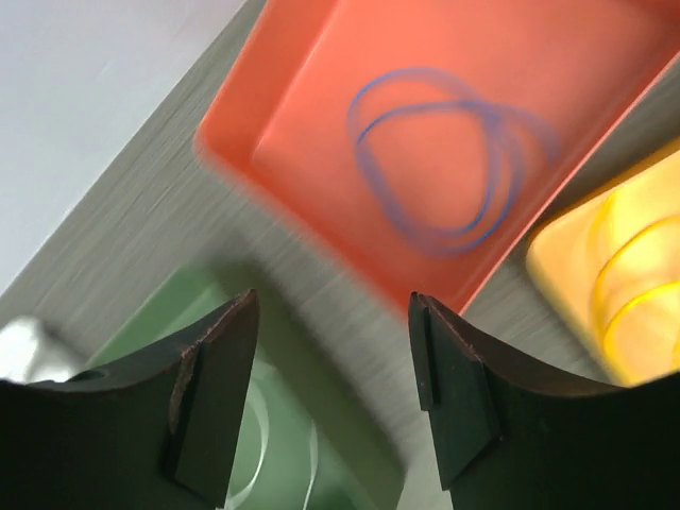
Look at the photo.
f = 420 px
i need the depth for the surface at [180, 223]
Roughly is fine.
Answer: Close to 33 centimetres.
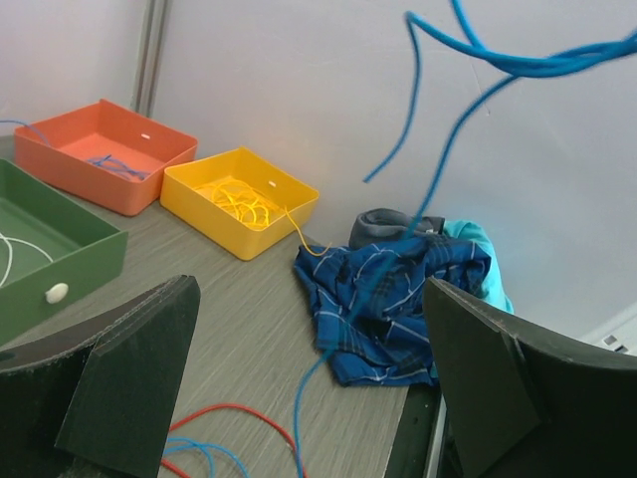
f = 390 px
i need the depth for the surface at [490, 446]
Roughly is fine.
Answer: Close to 9 centimetres.
